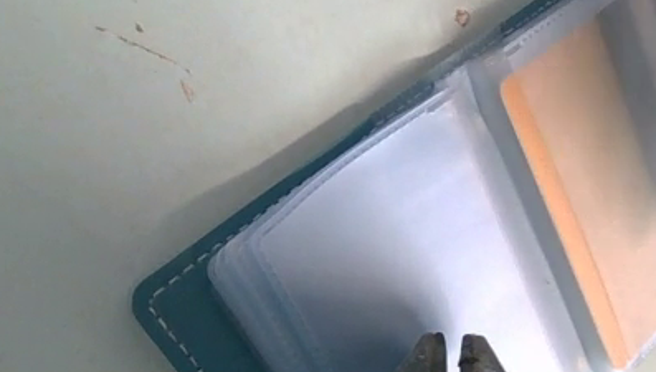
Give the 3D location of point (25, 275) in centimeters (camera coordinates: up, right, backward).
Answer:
(-1.4, -4.5, -11.7)

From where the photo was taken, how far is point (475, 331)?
15.1cm

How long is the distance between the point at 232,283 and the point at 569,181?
8.4 cm

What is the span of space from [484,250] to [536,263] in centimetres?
1.7

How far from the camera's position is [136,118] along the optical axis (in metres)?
0.125

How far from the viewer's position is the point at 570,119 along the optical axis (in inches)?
6.40

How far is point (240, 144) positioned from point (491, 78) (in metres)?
0.056

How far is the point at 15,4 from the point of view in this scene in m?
0.117

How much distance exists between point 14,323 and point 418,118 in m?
0.078

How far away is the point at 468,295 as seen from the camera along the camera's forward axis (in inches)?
5.88

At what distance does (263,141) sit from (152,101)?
0.020m

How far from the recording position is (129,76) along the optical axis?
125mm

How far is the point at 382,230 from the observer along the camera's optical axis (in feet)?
0.457

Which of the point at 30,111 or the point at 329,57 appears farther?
the point at 329,57

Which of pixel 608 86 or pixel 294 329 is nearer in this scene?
pixel 294 329

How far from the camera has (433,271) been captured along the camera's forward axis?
144 mm

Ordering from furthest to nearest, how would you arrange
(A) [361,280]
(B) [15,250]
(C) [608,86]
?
(C) [608,86] → (A) [361,280] → (B) [15,250]

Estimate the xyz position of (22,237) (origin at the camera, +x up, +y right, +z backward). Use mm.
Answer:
(-8, -45, -116)

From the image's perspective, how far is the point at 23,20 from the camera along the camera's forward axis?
0.117 m

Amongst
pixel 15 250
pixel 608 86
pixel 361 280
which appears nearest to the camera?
pixel 15 250

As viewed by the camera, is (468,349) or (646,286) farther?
(646,286)

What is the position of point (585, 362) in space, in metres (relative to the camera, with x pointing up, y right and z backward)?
(-0.045, 0.066, -0.171)

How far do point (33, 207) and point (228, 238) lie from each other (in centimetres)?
3.0
